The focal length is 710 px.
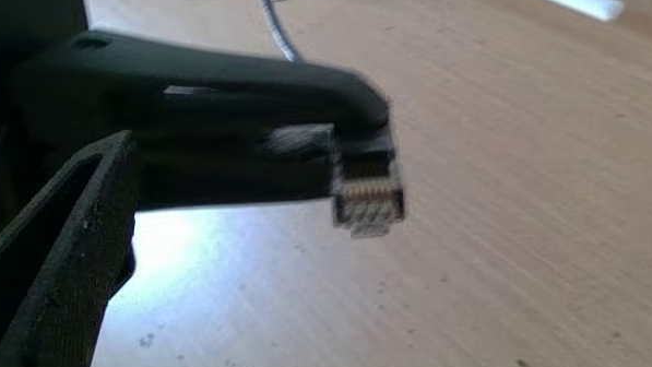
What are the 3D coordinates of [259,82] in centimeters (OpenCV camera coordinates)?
(-1.3, -2.0, 13.9)

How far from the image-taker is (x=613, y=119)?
407 mm

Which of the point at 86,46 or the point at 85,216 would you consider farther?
the point at 86,46

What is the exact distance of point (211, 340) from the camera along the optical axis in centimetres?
47.9

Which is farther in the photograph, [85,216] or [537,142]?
[537,142]

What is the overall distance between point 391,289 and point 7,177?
11.86 inches

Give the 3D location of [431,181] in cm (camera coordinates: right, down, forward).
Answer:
(6.8, -0.1, 44.9)

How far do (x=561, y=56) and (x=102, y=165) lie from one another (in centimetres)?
39.5

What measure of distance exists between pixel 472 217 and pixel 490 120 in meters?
0.069

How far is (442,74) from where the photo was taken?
1.594 feet

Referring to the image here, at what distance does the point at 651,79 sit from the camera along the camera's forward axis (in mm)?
406

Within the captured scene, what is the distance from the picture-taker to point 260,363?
449mm

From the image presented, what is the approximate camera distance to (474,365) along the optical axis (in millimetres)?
378

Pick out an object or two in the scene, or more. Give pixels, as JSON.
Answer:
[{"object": "ethernet cable", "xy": [367, 193]}]

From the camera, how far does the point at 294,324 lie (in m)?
0.450

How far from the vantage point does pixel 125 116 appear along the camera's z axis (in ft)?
0.482

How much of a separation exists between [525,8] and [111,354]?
1.256 ft

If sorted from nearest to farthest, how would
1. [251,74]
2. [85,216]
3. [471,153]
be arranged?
[85,216] < [251,74] < [471,153]
